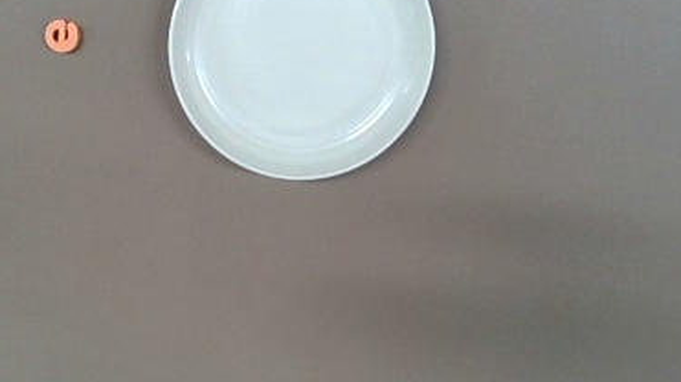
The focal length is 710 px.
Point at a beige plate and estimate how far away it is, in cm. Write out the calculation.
Location: (301, 43)
Opposite edges: (167, 46), (435, 46)
Apparent span = 435 - 167 = 268 px
Physical span ≈ 19.9 cm
Depth = focal length · physical span / apparent span = 710 · 19.9 / 268 = 52.7 cm
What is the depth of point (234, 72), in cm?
55.2
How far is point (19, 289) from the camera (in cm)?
60.5
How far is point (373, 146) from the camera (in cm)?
55.1
